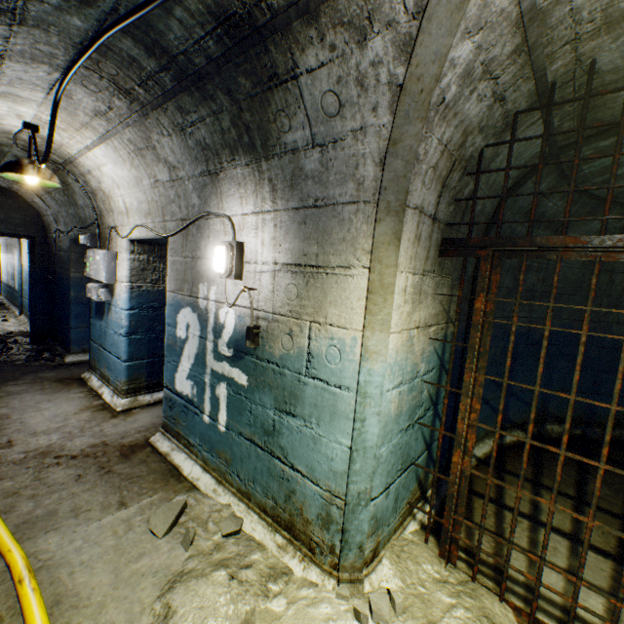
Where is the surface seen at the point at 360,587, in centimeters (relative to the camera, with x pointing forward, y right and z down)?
(176, 27, 156)

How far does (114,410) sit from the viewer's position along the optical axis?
3891mm

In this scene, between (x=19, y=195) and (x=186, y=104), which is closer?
(x=186, y=104)

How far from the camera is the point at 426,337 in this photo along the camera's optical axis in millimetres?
2082

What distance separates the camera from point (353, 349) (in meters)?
1.70

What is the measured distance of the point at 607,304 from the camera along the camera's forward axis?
4.16 meters

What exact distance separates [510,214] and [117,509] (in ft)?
13.6

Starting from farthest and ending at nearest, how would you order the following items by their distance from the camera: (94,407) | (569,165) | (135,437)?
(94,407) → (135,437) → (569,165)

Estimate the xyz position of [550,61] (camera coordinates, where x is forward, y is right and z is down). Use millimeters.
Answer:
(1503, 1148, -1205)

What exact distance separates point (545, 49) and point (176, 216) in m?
2.73

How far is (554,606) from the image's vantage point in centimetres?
190

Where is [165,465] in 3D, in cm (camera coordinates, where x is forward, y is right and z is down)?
(292, -137, 144)

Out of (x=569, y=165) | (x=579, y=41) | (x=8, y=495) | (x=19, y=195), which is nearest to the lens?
(x=579, y=41)

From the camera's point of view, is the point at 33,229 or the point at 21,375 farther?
the point at 33,229

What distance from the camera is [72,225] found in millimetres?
5102

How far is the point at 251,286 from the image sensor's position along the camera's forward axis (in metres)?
2.23

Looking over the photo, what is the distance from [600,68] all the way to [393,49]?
1.24 metres

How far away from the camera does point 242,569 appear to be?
1.83 m

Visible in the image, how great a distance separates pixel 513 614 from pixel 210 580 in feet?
5.73

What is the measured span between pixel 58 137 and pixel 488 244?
411 cm

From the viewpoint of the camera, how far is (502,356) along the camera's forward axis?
3.72m

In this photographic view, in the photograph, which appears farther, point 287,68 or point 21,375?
point 21,375

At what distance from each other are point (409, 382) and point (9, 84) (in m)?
3.48
